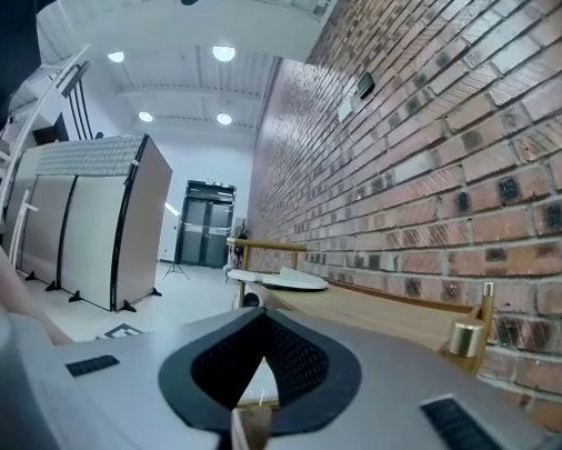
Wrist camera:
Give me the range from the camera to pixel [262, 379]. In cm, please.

74.6

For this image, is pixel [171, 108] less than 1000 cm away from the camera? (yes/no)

Yes

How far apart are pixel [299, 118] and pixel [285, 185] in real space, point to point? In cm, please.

59.9

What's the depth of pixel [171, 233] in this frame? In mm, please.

4875

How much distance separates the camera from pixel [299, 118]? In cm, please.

129.9

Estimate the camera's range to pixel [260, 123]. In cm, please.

517.5

